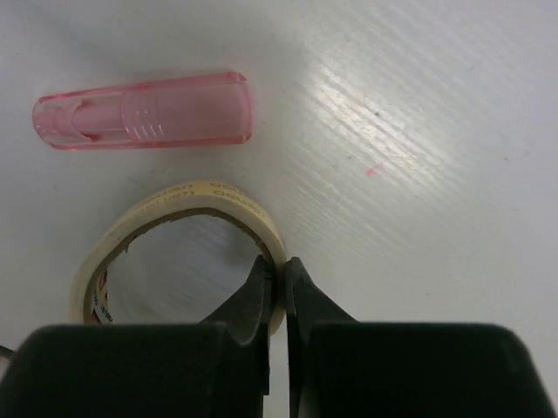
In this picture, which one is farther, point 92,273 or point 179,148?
point 179,148

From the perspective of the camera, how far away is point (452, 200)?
0.505 ft

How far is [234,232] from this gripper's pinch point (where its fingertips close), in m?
0.025

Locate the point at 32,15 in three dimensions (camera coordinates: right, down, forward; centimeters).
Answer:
(-9.2, -7.2, 12.5)

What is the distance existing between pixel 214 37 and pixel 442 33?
0.287 ft

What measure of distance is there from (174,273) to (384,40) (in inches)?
5.31

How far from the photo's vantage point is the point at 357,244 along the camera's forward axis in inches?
6.29

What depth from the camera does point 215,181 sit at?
0.484ft

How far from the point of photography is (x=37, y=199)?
14.8 cm

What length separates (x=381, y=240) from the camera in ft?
0.523

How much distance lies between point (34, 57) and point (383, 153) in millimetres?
143

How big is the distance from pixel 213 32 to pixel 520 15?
11.7cm

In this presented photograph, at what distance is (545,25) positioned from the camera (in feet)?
0.431

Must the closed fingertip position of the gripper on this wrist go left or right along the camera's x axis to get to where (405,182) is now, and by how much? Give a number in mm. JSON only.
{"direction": "right", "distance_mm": 56}

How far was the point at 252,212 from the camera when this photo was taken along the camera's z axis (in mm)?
122

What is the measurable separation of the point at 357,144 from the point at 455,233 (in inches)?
2.53

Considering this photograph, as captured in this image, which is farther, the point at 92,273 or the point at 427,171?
the point at 427,171

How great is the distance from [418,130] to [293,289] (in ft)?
0.290

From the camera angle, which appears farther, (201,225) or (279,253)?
(201,225)

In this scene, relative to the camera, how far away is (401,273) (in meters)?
0.165

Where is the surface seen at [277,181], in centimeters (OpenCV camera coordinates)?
(-0.2, -1.3, 14.9)

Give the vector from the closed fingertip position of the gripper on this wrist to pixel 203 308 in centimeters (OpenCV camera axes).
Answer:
(-3.7, 2.5, 2.0)

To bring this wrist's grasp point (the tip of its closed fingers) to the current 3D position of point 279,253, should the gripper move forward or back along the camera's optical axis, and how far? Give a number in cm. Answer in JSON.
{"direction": "back", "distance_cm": 1.9}

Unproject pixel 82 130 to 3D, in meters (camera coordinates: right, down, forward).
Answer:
(-0.077, -0.031, 0.130)

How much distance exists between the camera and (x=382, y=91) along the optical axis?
0.451ft
